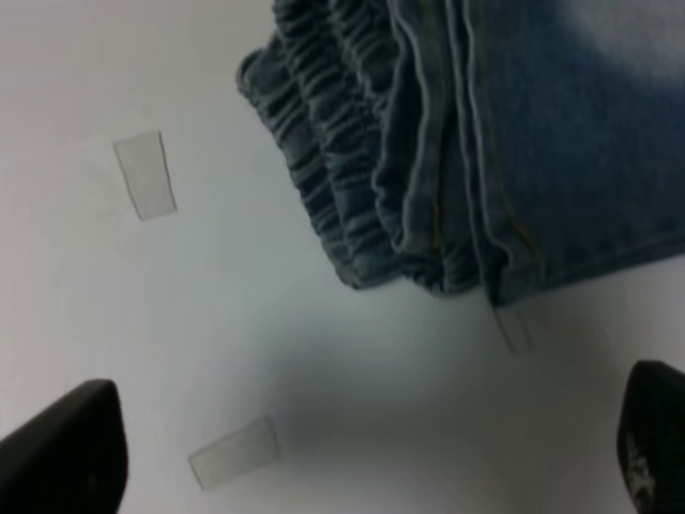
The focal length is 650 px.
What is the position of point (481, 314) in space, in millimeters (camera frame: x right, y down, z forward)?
(50, 20, 242)

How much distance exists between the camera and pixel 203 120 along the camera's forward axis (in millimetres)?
230

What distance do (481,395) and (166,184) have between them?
13.5cm

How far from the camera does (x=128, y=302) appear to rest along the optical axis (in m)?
0.22

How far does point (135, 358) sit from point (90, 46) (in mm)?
107

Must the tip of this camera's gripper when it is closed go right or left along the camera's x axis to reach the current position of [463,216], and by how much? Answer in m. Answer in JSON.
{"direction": "right", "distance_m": 0.034}

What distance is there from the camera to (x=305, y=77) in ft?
0.71

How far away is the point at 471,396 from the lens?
9.34 inches

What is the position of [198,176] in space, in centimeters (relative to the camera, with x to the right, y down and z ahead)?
(-5.2, -3.0, 22.7)

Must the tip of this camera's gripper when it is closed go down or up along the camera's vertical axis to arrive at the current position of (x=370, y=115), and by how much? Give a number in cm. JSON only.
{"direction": "up", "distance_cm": 7.8}

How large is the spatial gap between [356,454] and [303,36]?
5.62 inches

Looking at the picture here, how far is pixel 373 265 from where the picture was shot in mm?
222

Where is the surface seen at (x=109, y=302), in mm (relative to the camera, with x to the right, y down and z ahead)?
(-78, 14, 215)

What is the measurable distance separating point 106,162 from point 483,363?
0.15 m

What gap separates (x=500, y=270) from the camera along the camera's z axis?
21.9 cm

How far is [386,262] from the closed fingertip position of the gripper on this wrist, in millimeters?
103

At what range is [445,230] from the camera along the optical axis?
0.690 ft

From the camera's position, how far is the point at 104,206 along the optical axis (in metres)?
0.22

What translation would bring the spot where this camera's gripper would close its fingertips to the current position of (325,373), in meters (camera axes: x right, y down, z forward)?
(-0.011, 0.009, 0.104)

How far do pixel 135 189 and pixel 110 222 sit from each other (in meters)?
0.01

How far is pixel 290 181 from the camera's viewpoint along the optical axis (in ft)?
0.77

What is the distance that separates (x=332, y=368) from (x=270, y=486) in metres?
0.04
